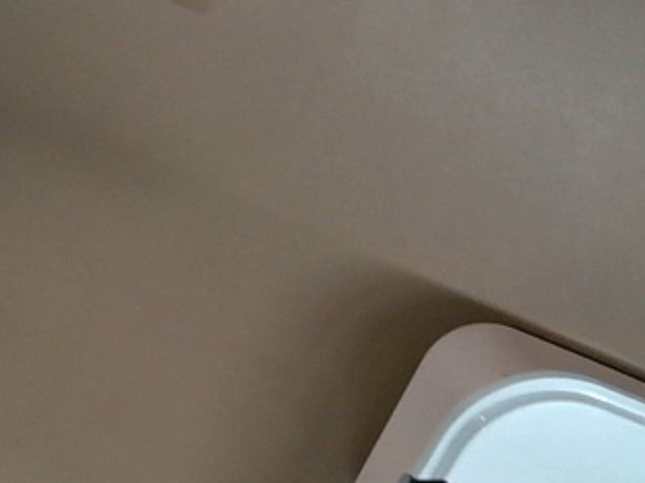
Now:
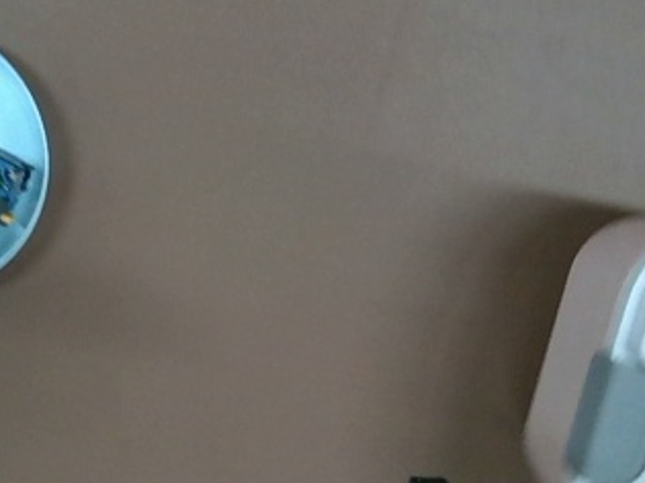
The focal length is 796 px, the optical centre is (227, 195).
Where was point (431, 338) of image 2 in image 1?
[282, 390]
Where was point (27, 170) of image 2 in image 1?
out of view
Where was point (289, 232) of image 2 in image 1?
[164, 268]
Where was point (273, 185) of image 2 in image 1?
[156, 220]
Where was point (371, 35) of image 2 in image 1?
[280, 94]
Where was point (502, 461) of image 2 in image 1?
out of view
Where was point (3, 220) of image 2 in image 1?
out of view
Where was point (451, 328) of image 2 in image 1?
[303, 385]
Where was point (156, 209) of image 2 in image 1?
[37, 221]
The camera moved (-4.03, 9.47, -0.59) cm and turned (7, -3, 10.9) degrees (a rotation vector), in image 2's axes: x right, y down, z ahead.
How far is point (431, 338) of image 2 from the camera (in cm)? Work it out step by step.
Match in image 1: (282, 390)
Lens distortion: small
Corrected for the turn = (282, 390) rotated by (-7, 3, -10.9) degrees = (374, 479)
Disparity in y = 479 − 338 = 141 px
Pixels from centre = 479 − 195 = 284 px
Depth = (focal length × move down − pixels from centre × move ahead) ÷ disparity = (796 × 9.47 − 284 × (-0.59)) ÷ 141 = (7538.12 − (-167.56)) ÷ 141 = 7705.68 ÷ 141 = 54.7 cm
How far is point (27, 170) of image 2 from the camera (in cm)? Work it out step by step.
Match in image 1: out of view, so can't triangulate
Depth by eye ≈ 52.1 cm
